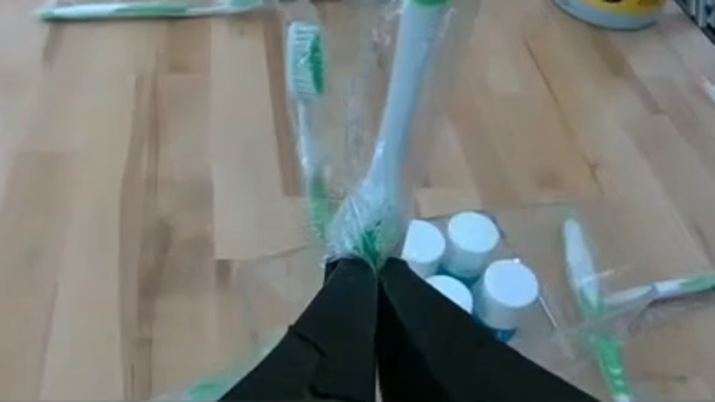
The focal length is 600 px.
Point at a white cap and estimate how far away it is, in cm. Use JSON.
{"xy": [506, 290], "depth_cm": 24.1}
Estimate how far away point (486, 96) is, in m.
0.466
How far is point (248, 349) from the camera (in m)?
0.317
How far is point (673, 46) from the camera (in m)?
0.527
